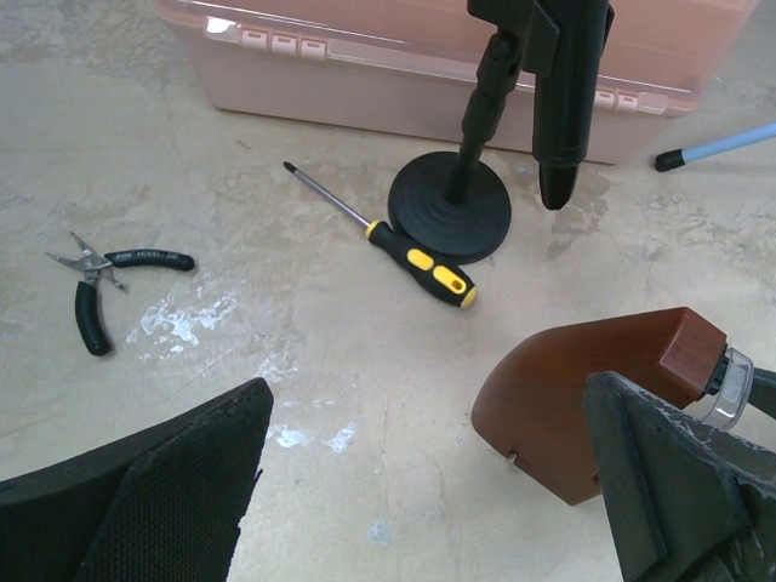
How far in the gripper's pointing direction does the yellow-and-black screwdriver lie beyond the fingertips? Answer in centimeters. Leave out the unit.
20.7
